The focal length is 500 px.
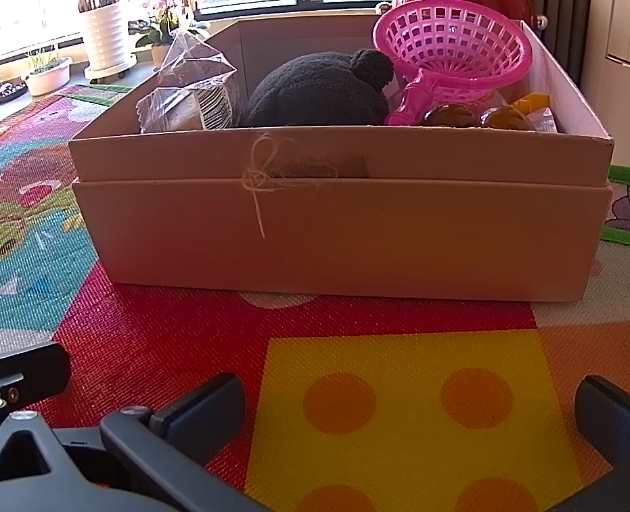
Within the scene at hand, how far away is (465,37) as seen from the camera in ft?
0.817

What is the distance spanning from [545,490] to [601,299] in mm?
86

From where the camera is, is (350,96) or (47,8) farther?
(47,8)

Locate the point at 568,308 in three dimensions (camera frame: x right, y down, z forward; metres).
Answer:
(0.093, 0.020, 0.169)

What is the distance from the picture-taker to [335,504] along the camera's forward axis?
0.124 meters

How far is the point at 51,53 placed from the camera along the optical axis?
2.750m

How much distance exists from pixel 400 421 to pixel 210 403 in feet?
0.204

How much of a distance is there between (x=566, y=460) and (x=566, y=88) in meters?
0.146

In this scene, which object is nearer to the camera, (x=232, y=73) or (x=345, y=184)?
(x=345, y=184)

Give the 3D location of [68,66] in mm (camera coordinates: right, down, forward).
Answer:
(-1562, -1133, 2689)

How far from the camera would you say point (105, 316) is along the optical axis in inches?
7.74

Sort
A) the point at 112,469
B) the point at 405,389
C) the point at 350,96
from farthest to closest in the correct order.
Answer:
the point at 350,96 > the point at 405,389 > the point at 112,469

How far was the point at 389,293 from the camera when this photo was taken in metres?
0.184

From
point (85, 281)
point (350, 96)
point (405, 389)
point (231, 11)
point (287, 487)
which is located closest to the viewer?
point (287, 487)

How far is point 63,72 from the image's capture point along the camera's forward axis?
264.4 centimetres

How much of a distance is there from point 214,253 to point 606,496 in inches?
6.17

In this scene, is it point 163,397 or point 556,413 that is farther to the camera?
point 163,397

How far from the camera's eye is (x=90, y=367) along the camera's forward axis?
0.574 ft

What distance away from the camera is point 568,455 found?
0.403 feet

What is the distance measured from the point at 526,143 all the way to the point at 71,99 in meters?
0.456

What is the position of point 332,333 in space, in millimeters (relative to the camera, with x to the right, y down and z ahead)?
(6, 27, 176)

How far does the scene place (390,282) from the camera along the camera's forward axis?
180 mm

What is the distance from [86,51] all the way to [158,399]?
288.3 cm
